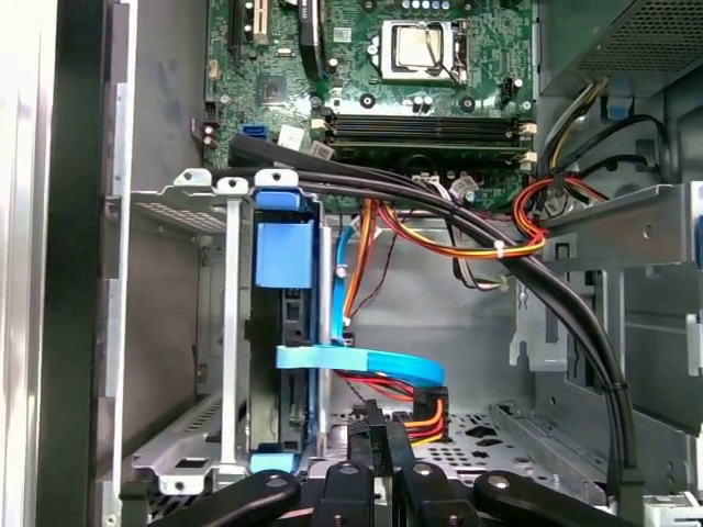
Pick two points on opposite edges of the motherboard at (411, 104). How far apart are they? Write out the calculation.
True size ≈ 24.3 cm
Endpoints: (205, 104), (533, 104)
Size in pixels = 533 − 205 = 328 px
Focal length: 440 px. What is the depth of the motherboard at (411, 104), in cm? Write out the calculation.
Distance = focal length × true size ÷ size in pixels = 440 × 24.3 ÷ 328 = 32.6 cm
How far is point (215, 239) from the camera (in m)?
0.33
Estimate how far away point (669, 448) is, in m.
0.19
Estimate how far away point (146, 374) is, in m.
0.23
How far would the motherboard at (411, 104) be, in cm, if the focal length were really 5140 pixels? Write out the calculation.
Distance = focal length × true size ÷ size in pixels = 5140 × 24.3 ÷ 328 = 380.8 cm
